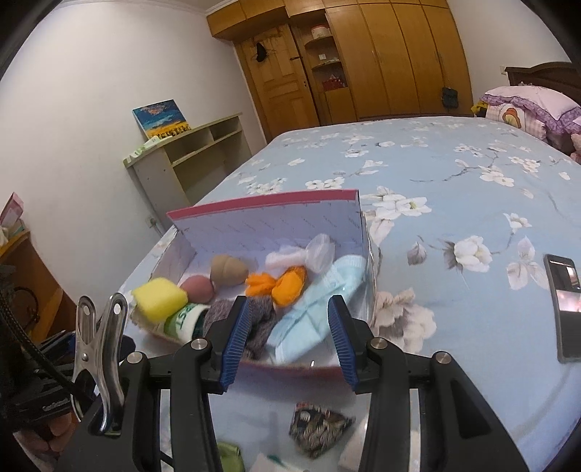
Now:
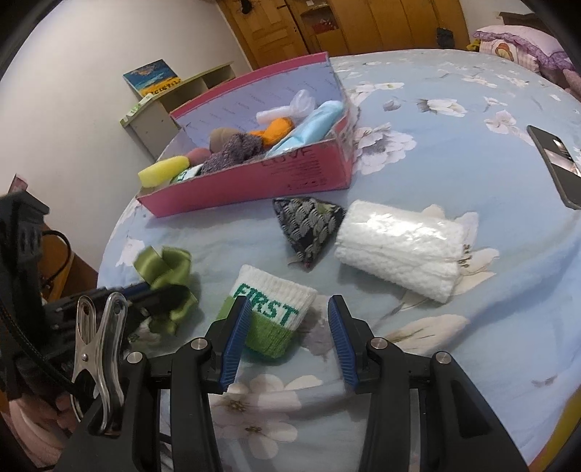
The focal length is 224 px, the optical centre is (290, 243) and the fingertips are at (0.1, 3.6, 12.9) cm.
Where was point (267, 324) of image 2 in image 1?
out of view
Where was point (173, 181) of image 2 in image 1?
[170, 321]
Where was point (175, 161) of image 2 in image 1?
[172, 297]
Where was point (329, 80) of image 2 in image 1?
[353, 220]
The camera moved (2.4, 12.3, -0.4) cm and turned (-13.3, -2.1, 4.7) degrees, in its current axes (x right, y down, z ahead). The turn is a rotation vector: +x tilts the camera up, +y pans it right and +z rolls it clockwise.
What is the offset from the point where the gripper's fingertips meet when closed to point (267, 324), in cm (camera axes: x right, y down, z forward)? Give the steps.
In image 1: out of view, so can't triangulate
Estimated depth ≈ 11.8 cm
Right of the camera ≈ -1.3 cm
Down from the camera ≈ 4.5 cm
Offset = (right, down, depth) - fingertips = (-1.3, 4.5, 11.8) - (0.1, 3.6, 12.9) = (-1.4, 0.9, -1.1) cm
Would closing now pinch that exact spot? yes
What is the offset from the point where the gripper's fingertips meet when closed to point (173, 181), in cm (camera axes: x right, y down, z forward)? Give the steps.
In image 1: (170, 321)
Lens distortion: too large to triangulate
Estimated depth ≈ 24.4 cm
Right of the camera ≈ -14.7 cm
Down from the camera ≈ -7.8 cm
Offset = (right, down, depth) - fingertips = (-14.7, -7.8, 24.4) - (0.1, 3.6, 12.9) = (-14.8, -11.4, 11.5) cm
Would closing now pinch that exact spot? no
